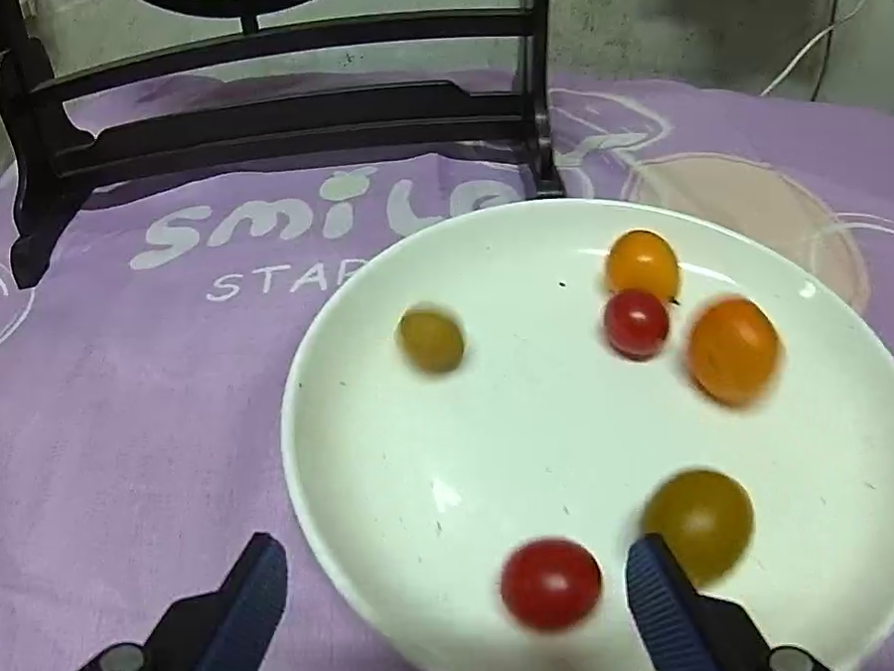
From where the picture was taken, the white plate is about 0.149m away.
Measured from the camera, the black wooden screen stand is 0.354m away.
The true width of the blurred small yellow-brown fruit is 0.027m.
Of the blurred orange mandarin and the yellow-green tomato near 698,525, the one nearer the lens is the yellow-green tomato.
Relative to the camera, the small orange tomato near 642,261 sits at a depth of 0.270m.
